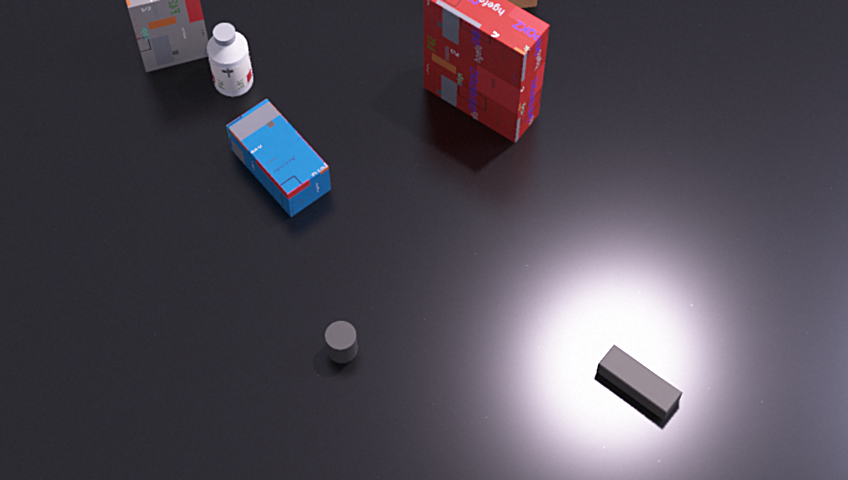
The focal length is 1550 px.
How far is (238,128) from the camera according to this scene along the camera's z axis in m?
2.110

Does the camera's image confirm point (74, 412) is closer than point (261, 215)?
Yes

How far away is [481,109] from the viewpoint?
7.083 feet

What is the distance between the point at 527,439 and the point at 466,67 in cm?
50.9

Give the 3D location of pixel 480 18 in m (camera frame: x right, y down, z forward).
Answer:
(0.073, -0.287, 2.006)

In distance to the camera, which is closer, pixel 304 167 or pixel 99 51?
pixel 304 167

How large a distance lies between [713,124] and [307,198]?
58.3 cm

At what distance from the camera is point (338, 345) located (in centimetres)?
198.1

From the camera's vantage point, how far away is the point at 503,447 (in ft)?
6.447

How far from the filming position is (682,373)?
2.012 meters

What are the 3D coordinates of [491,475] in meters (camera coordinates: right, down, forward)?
(0.085, 0.296, 1.948)

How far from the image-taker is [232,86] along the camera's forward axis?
7.175 feet

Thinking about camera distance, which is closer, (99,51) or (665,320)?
(665,320)

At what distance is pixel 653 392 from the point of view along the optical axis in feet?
6.462

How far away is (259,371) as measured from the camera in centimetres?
201.3

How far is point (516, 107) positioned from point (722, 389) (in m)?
0.464

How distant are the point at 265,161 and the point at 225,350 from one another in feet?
0.858
